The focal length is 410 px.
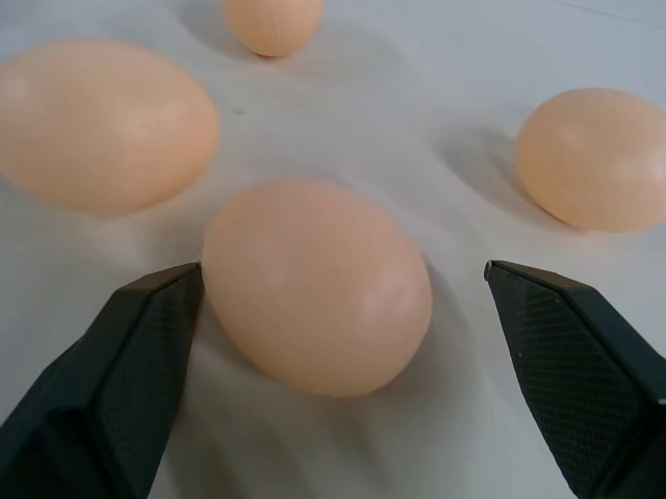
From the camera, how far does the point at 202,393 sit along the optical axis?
8.6 centimetres

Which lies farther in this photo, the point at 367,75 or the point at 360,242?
the point at 367,75

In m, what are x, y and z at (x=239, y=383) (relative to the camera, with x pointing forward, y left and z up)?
(0.088, 0.019, -0.029)

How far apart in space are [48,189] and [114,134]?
0.021 meters

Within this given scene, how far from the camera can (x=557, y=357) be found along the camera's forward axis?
0.072 metres

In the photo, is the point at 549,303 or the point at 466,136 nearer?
the point at 549,303

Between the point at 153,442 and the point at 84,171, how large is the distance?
0.192 ft

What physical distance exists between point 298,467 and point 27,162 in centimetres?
8.6

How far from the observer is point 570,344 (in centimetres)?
6.9

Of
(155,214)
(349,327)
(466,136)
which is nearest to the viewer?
(349,327)

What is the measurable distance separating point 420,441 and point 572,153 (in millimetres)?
86

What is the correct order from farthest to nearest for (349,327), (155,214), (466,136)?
(466,136) → (155,214) → (349,327)

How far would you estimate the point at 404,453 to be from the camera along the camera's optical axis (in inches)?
3.32

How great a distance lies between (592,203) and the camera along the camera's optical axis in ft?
0.372

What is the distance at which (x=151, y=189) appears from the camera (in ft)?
0.326

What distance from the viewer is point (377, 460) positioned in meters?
0.083

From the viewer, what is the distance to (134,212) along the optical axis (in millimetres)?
105

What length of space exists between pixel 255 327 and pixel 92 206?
0.175ft

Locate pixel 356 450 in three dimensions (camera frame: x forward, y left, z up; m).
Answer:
(0.084, -0.006, -0.042)

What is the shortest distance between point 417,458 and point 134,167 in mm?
88

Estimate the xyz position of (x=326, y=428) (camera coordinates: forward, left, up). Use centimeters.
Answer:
(8.5, 0.0, -3.8)

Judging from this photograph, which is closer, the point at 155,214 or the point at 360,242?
the point at 360,242

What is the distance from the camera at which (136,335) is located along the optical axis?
2.56 inches
